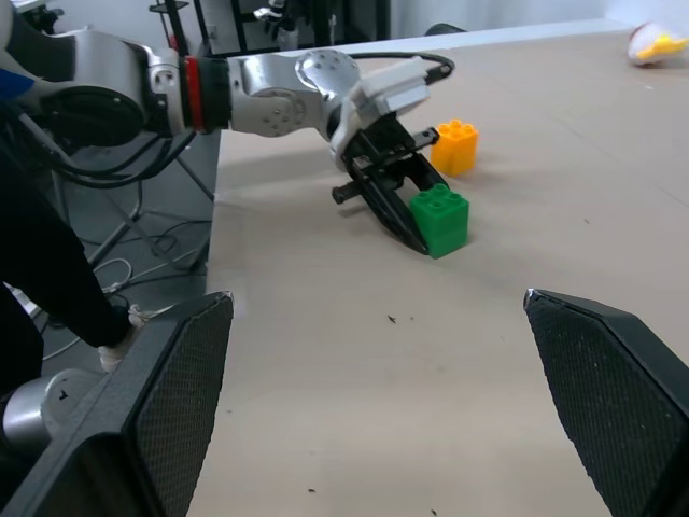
Does the spot at 381,377 appear closer to the camera than the spot at 438,220 in this picture? True or false?

True.

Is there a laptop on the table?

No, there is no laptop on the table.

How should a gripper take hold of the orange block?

Grasp it gently by opposite sides.

Determine whether the yellow-orange cube at 453,145 or the spot at 629,487 is closer to the camera.

Looking at the yellow-orange cube at 453,145 and the spot at 629,487, what sits nearer the lens is the spot at 629,487.

Could you estimate how far the spot at 204,402 is from the camera? Round it.

The range from the camera to the spot at 204,402 is 8 cm.

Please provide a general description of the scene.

A robotic arm extends over a light-coloured table, with its black gripper at a green toy block and an orange toy block nearby. A white and yellow object lies at the far edge of the view, and the dark jaws of another gripper frame the foreground. To the left, cables and part of a person in dark clothing are visible beside the table.

